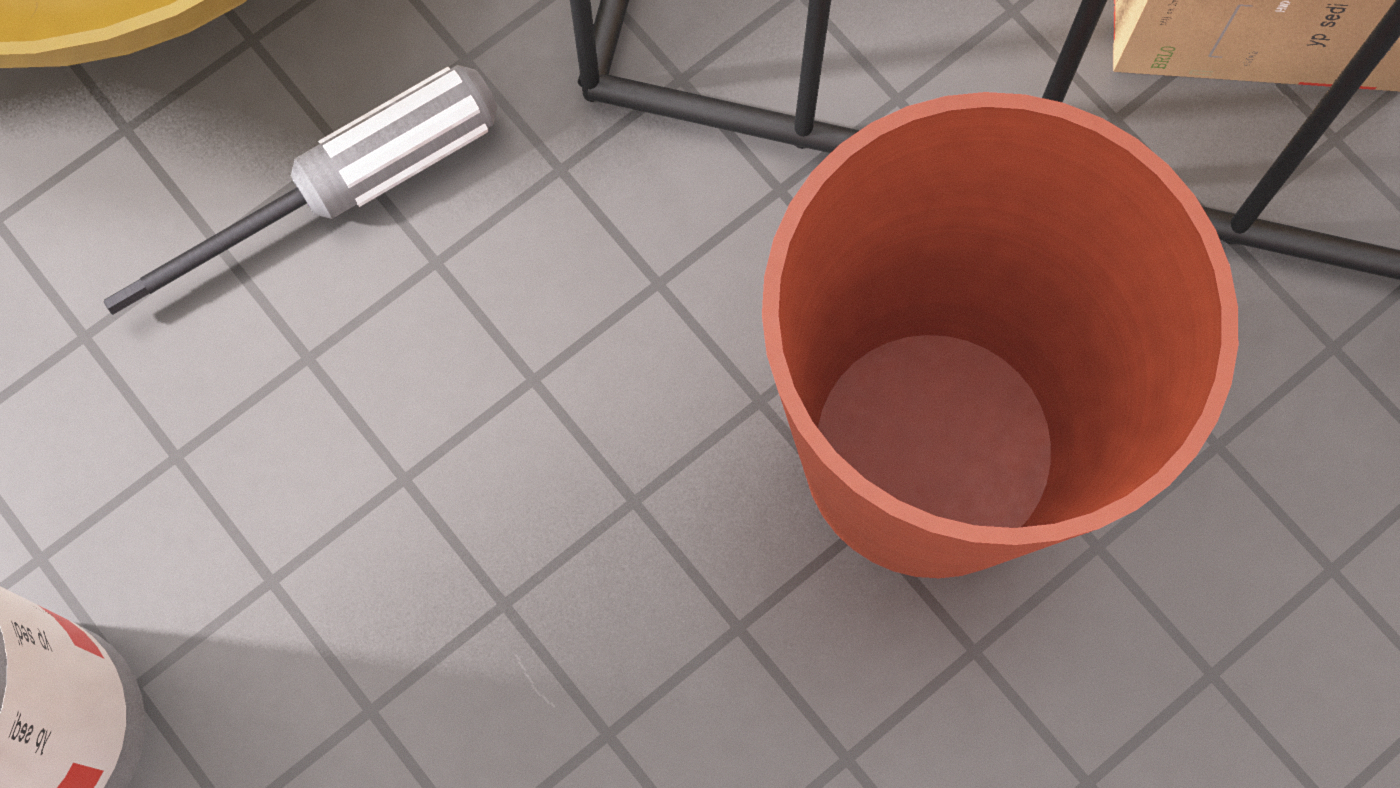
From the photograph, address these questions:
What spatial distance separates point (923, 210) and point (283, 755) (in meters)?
0.186

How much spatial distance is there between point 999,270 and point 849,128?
0.066 metres

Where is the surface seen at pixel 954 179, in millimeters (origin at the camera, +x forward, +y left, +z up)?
(375, -51, 43)

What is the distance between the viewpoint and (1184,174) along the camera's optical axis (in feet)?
1.505

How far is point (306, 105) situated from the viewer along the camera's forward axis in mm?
463

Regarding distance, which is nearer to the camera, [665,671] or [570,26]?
[665,671]

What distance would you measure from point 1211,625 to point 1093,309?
3.36 inches

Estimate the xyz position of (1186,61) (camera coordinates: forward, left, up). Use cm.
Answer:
(45.7, -11.8, 8.1)

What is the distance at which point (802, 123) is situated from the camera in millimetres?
446

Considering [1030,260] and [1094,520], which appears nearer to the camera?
[1094,520]

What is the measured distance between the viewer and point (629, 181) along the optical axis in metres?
0.458

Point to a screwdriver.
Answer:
[354,164]

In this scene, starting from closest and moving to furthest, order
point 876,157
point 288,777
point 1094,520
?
point 1094,520 < point 876,157 < point 288,777

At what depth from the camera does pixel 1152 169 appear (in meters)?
0.347

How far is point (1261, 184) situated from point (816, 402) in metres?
0.111

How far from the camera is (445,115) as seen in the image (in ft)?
1.458

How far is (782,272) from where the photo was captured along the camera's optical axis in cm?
34.2

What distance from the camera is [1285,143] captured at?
461mm
